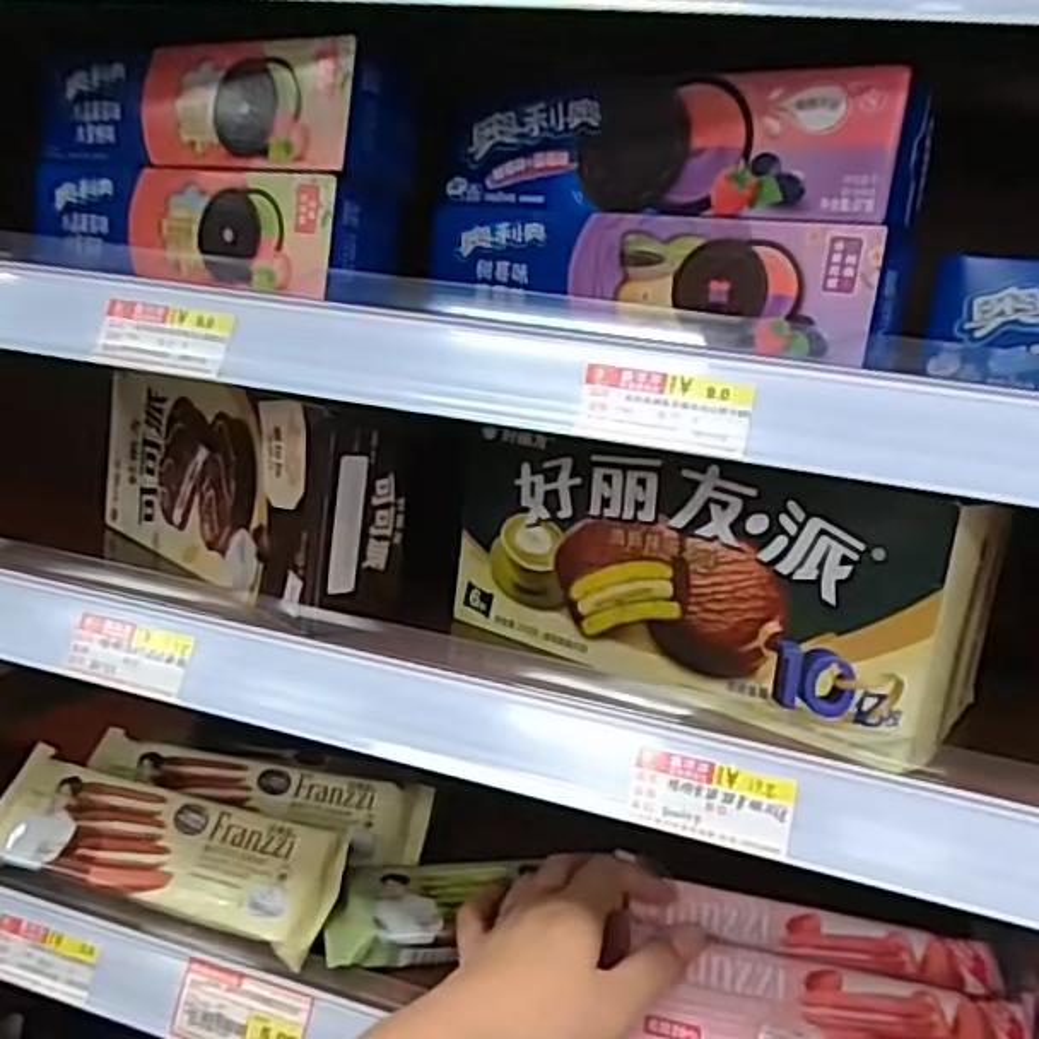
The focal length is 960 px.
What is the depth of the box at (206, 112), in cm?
44.7
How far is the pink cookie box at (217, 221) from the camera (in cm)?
45.7
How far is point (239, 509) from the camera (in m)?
0.488
